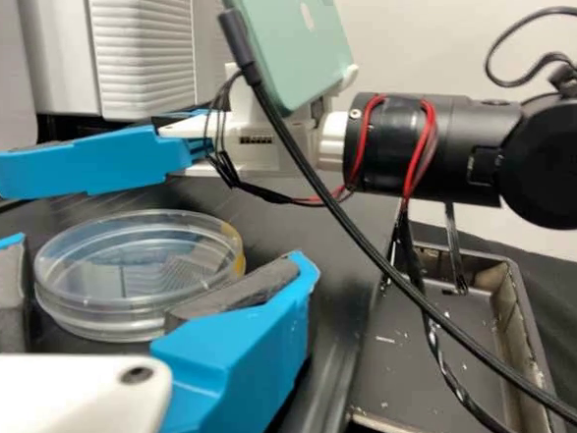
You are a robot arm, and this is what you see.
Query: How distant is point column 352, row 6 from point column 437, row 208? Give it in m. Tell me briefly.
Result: It's about 0.33 meters.
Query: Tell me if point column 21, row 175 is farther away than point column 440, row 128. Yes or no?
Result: Yes.
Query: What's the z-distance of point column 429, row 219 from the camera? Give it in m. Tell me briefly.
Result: I'd say 0.71 meters.
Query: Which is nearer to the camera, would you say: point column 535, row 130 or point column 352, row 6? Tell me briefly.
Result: I'd say point column 535, row 130.
